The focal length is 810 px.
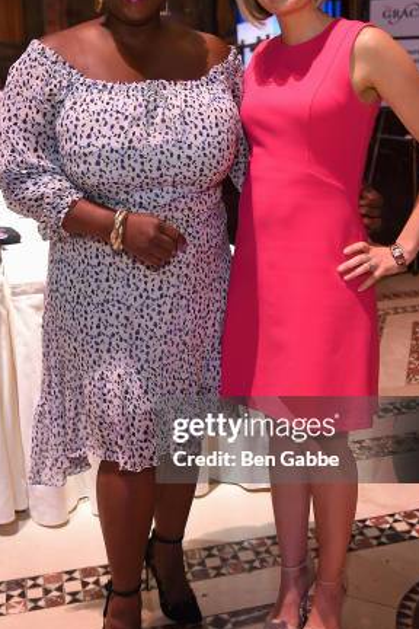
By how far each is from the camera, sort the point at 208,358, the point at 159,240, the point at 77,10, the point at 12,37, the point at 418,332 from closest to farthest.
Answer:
the point at 159,240 → the point at 208,358 → the point at 418,332 → the point at 77,10 → the point at 12,37

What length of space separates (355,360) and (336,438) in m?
0.20

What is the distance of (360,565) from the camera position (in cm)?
231

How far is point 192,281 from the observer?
1.76 meters

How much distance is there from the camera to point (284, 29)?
5.58 ft

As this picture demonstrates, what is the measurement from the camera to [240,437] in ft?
7.81

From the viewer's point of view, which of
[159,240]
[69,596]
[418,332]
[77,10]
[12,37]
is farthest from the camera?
[12,37]

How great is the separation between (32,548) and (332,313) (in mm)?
1312

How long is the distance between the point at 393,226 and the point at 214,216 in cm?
421

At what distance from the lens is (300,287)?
1.71 meters

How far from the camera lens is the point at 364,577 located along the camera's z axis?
2.26 meters

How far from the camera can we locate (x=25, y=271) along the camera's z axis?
2492mm

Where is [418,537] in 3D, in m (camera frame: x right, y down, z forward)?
(0.63, 0.67, 2.44)

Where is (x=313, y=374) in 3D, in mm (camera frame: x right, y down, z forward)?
(223, 129, 1734)

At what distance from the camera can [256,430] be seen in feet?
6.71

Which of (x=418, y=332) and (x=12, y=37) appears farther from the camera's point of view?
(x=12, y=37)

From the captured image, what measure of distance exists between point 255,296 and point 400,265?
1.05ft

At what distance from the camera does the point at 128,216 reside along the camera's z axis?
1607 mm

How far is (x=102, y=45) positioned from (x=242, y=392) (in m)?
0.81

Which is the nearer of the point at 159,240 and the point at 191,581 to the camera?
the point at 159,240

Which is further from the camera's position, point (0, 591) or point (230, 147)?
point (0, 591)

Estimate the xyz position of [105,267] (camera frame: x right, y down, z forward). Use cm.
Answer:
(-22, -10, 169)

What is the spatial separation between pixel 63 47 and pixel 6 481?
4.63 feet
